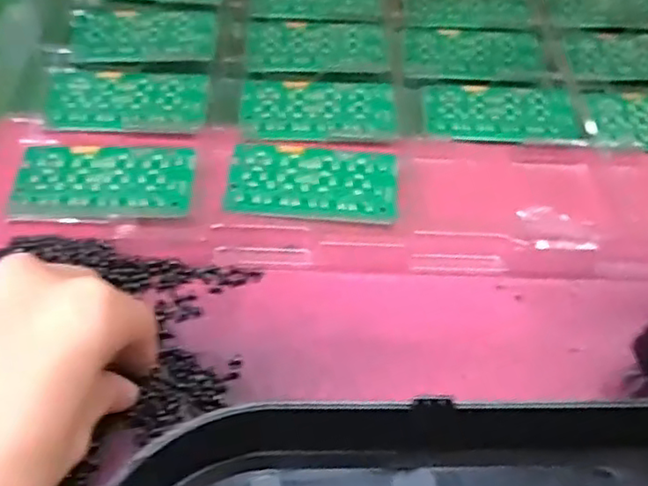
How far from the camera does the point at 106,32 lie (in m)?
0.443

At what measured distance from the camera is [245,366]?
0.983 ft

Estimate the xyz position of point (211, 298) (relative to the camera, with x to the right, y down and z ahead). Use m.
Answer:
(-0.055, 0.027, 0.322)

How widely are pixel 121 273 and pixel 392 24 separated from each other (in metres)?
0.280

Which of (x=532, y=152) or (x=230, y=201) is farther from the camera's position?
(x=532, y=152)

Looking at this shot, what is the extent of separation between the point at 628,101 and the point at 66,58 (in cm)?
36.4

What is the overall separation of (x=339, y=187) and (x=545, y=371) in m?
0.142

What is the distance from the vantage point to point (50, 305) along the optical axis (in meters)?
0.199

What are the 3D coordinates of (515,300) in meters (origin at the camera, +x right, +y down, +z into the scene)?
(0.097, 0.029, 0.334)

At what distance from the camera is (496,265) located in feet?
1.130

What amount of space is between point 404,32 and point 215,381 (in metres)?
0.294

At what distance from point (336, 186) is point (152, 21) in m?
0.195

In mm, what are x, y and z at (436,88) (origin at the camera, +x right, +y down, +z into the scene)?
(73, -101, 429)

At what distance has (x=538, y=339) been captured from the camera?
320mm

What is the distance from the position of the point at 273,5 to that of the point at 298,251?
0.768ft

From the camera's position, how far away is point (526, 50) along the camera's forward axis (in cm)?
46.3

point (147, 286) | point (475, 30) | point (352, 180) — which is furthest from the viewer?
point (475, 30)

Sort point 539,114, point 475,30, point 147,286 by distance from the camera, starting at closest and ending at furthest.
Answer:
1. point 147,286
2. point 539,114
3. point 475,30

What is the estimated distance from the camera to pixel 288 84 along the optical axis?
42.3cm

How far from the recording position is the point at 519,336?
0.320m

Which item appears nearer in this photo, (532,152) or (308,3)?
(532,152)

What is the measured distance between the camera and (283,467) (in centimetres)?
26.9
